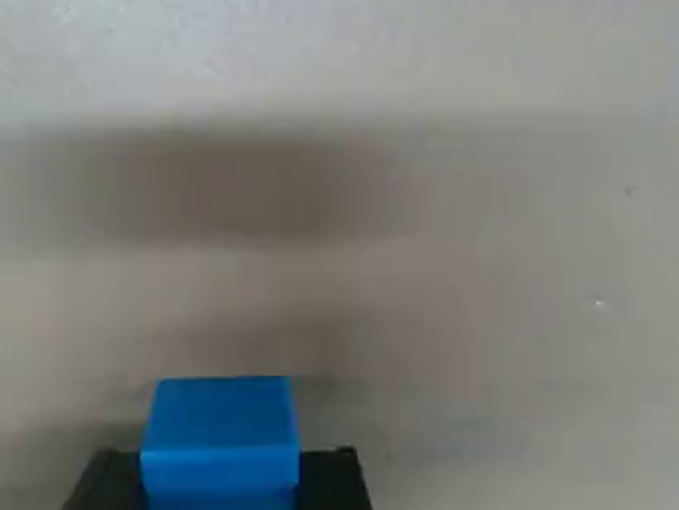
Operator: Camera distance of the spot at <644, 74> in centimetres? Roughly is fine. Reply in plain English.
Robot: Approximately 17 cm.
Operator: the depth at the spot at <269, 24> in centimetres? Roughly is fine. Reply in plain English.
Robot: Roughly 15 cm from the viewpoint.
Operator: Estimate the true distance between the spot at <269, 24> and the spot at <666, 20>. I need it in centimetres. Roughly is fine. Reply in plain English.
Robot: I'd say 9 cm.
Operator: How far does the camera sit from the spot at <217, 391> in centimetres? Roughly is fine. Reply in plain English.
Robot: 15 cm or so.
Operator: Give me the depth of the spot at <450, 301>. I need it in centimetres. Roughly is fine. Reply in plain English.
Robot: It's 17 cm away.
